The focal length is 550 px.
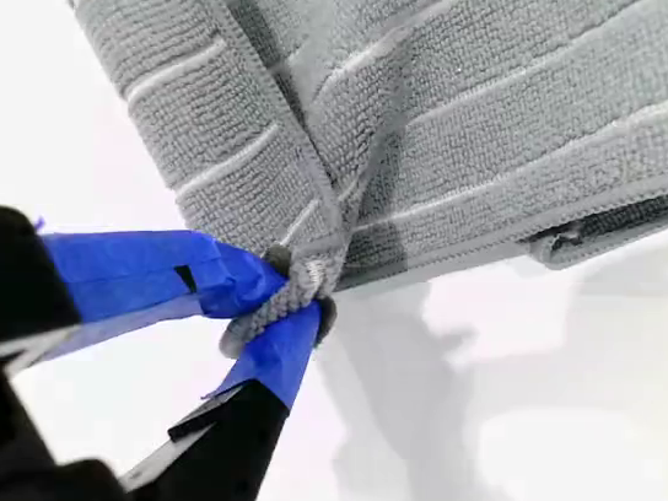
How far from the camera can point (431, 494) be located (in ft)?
0.588

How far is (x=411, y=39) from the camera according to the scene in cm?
14.5

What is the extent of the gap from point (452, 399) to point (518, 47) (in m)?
0.106

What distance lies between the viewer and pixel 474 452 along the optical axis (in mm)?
173

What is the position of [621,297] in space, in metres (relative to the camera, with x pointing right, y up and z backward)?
(0.080, -0.013, -0.153)

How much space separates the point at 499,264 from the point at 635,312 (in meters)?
0.039

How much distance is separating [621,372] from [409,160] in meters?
0.085

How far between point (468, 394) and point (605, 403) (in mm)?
39

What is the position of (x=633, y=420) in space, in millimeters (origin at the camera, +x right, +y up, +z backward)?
(85, -48, -156)

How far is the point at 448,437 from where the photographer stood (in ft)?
0.580

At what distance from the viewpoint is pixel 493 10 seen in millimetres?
139

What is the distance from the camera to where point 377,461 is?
7.37 inches

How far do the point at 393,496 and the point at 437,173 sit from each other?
0.354ft

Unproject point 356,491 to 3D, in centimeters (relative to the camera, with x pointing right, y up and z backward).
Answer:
(0.8, -8.2, -19.1)

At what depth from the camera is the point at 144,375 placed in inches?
8.50

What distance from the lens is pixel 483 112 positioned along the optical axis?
0.145m

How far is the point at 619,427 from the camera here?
15.7 cm

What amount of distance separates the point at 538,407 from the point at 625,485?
0.101ft
